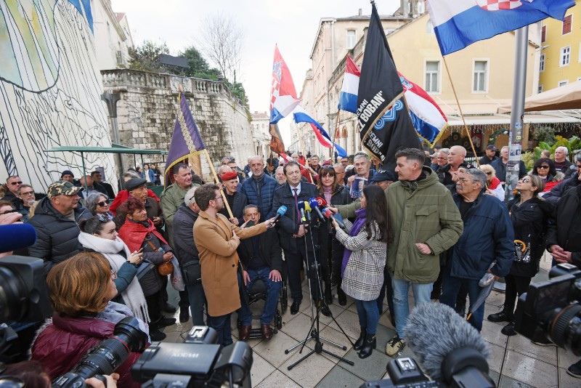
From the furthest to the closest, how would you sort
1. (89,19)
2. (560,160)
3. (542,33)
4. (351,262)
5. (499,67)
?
(542,33) > (499,67) > (89,19) > (560,160) > (351,262)

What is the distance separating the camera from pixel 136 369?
1001 millimetres

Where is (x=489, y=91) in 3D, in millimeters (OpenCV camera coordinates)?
(12734, -6564, 17141)

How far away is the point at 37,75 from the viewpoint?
230 inches

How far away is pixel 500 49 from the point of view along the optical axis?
16.7m

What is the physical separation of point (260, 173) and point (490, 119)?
16388mm

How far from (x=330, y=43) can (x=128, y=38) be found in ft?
75.8

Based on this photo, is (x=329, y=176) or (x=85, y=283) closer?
(x=85, y=283)

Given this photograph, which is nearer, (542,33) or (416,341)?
(416,341)

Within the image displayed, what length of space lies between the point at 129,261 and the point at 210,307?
950 millimetres

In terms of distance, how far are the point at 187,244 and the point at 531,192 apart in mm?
4030

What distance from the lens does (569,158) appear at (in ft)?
31.6

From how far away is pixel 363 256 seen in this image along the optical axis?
2.88 metres

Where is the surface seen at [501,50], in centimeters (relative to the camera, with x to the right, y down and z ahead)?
(1310, -890, 1666)

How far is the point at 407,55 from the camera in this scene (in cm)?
1669

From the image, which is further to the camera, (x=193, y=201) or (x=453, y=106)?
(x=453, y=106)

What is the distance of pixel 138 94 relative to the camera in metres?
15.1

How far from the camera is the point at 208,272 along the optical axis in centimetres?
288

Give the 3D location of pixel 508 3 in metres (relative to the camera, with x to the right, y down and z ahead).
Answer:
(2.73, -2.38, 3.35)

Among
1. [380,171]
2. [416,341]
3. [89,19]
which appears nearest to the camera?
[416,341]

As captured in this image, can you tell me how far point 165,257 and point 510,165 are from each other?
5366 mm

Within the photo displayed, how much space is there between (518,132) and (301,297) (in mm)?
4317

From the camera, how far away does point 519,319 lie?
4.29ft
